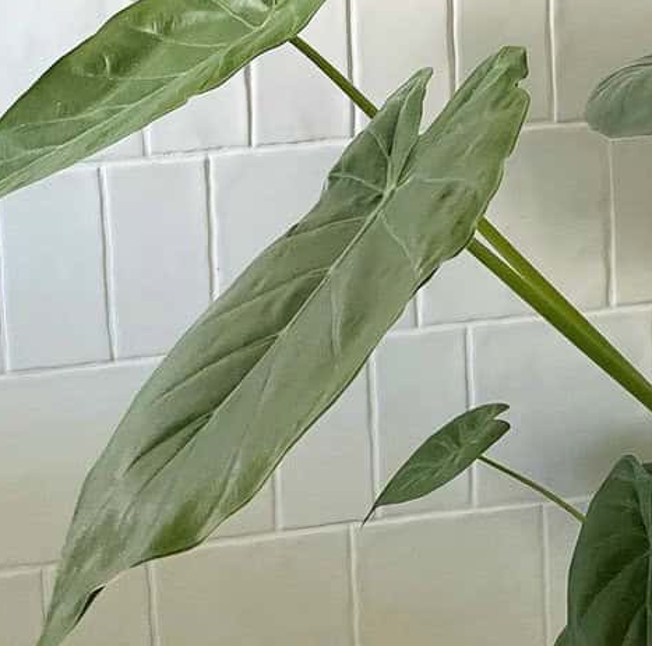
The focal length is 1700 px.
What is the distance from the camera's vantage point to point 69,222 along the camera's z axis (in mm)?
1251

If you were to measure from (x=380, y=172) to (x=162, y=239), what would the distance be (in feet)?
1.31

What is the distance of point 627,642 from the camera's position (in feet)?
3.12

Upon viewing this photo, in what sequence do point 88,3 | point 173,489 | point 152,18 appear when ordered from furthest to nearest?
1. point 88,3
2. point 152,18
3. point 173,489

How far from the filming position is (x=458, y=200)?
717mm

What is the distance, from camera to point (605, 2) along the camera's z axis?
1.25 metres

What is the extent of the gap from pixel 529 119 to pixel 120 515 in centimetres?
62

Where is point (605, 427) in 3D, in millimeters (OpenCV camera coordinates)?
(220, 83, 1342)

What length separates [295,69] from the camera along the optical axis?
4.07ft

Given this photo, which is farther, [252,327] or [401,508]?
[401,508]

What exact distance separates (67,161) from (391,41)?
1.33 feet

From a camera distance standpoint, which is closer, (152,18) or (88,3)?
(152,18)

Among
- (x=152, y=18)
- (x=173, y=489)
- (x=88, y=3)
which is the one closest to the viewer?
(x=173, y=489)

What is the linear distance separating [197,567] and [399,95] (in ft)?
1.66

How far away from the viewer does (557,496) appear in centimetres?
135

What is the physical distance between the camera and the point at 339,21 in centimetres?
124

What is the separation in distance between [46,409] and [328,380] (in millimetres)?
630

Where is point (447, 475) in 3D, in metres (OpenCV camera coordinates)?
(0.08, 0.10, 1.14)

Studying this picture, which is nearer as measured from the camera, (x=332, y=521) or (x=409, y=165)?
(x=409, y=165)

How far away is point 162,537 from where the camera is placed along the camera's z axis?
2.29ft

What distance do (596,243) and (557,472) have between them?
19 cm

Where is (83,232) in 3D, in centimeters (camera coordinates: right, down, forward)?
(-18, -7, 125)

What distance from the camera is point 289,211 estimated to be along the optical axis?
1263 millimetres
